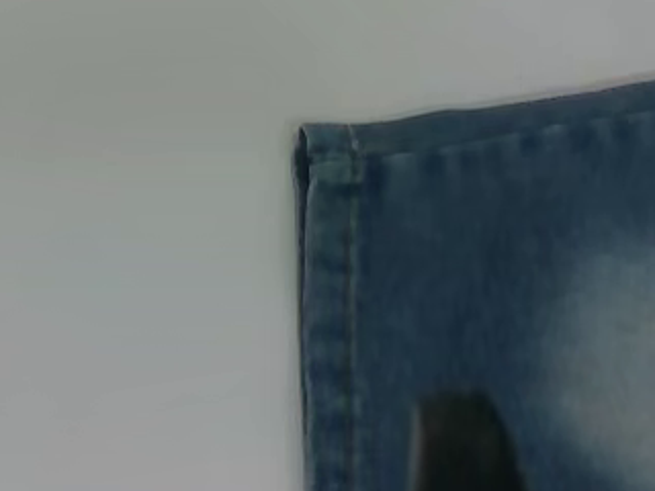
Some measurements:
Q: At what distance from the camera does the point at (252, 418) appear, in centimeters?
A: Maybe 42.3 centimeters.
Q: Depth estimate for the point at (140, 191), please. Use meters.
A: Maybe 0.446 meters.
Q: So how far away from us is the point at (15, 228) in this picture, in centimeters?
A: Depth: 43.4 centimeters.
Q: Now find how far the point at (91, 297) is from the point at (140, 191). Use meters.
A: ~0.044 meters
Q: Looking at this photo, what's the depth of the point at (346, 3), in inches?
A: Somewhere near 19.2 inches.
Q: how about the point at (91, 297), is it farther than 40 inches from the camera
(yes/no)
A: no
